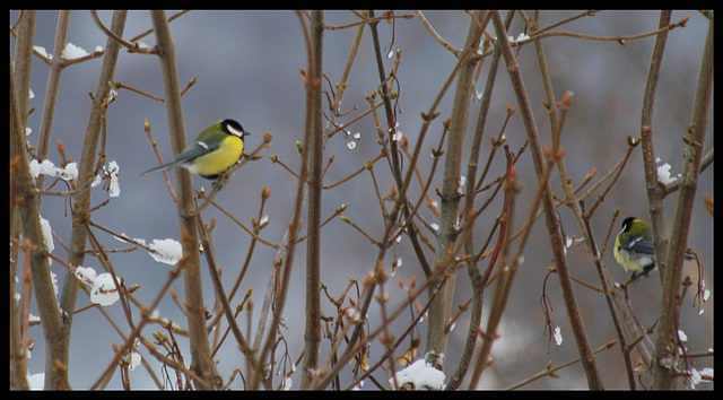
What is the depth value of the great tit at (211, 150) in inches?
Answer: 41in
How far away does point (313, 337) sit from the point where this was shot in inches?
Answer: 32in
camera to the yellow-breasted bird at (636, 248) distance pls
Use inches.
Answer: 64in
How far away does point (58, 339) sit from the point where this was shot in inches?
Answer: 34in
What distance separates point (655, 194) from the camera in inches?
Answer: 34in
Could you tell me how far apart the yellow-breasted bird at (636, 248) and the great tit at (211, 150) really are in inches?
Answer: 32in
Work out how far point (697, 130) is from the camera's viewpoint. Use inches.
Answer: 31in
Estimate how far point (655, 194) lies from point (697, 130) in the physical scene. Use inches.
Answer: 3in
